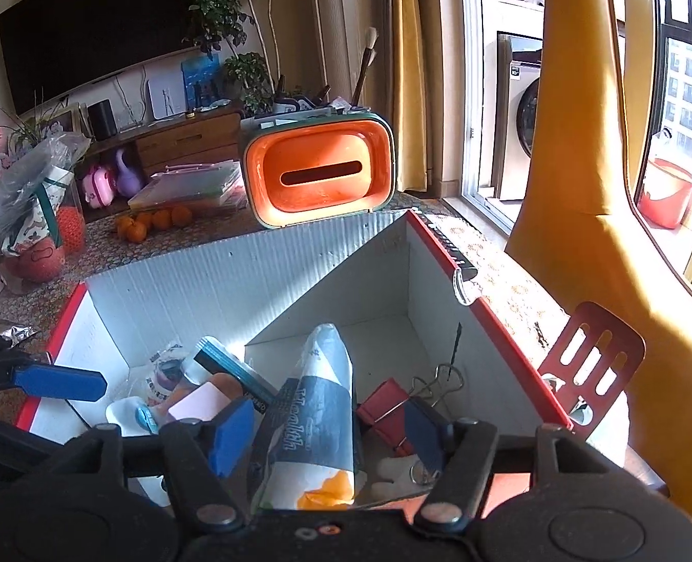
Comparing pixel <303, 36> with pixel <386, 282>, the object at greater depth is pixel <303, 36>.
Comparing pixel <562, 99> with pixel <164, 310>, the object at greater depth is pixel <562, 99>.
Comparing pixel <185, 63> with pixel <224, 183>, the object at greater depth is pixel <185, 63>.
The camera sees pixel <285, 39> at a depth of 153 cm.
